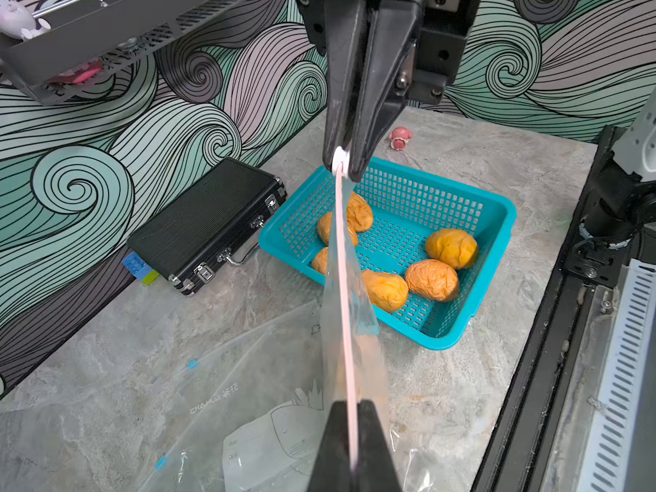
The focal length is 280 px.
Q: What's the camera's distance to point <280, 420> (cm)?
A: 42.4
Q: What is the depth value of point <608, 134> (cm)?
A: 58.1
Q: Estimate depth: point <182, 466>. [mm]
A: 424
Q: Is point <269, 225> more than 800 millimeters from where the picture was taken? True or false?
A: False
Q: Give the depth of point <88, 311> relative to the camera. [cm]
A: 65.4
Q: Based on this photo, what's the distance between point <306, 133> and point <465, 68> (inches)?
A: 17.8
